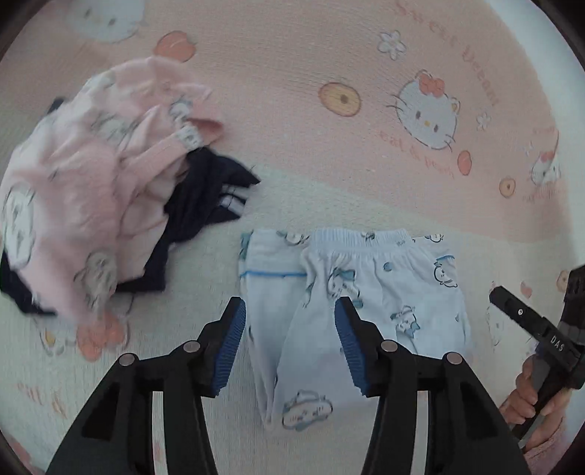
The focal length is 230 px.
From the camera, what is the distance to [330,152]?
281 millimetres

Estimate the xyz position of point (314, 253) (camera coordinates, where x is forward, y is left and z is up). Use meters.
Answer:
(0.200, -0.019, -0.014)

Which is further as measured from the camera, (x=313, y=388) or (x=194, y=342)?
(x=313, y=388)

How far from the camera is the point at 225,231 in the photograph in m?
0.191

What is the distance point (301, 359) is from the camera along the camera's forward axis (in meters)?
0.159

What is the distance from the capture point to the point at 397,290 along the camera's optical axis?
19.6 cm

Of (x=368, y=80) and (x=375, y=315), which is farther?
(x=368, y=80)

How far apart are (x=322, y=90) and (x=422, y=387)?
338mm

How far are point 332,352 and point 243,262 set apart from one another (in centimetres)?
10.3

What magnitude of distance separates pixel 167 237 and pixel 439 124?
47.3cm

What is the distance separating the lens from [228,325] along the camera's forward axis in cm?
8.8

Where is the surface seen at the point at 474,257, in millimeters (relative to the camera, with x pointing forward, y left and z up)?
(322, -333, -32)

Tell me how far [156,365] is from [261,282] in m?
0.122

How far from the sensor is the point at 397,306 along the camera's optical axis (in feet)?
0.629

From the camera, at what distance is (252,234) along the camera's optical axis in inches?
7.65

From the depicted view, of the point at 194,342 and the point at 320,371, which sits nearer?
the point at 194,342

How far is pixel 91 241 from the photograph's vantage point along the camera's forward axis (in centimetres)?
8.7

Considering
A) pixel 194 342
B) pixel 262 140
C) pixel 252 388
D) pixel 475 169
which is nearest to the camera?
pixel 194 342

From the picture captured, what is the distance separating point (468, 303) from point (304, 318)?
11.79 inches

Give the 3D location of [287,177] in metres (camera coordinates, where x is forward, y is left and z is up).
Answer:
(0.246, 0.006, 0.066)

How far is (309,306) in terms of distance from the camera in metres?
0.177

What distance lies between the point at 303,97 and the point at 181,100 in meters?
0.173

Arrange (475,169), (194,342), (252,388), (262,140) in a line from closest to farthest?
(194,342), (252,388), (262,140), (475,169)
